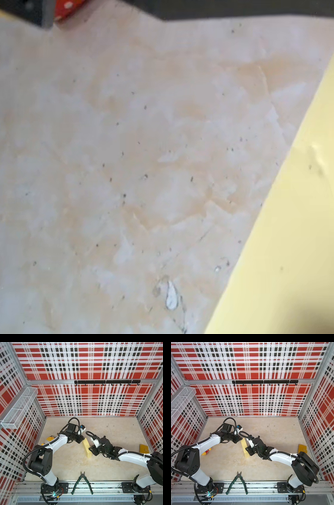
Question: From where the camera is, is point (43, 134) the more distant one compared to point (246, 290)? Reply YES or NO.
Answer: YES

Question: Which sits in front relative to the camera, point (53, 111) or point (214, 93)?
Answer: point (214, 93)

Question: Where along the depth axis is point (45, 332), counting from the camera? (Unit: metres)
Answer: 0.311 meters

Question: Please determine how far apart point (246, 290) and point (201, 206) are. (Unit: metres)
Answer: 0.153 meters

Question: What depth would a depth sensor at the camera report for point (201, 206)? (Unit: metres)
Answer: 0.271 meters

Question: How far is point (206, 131) from me, looking through this camera? (Unit: metres)
Answer: 0.290 meters

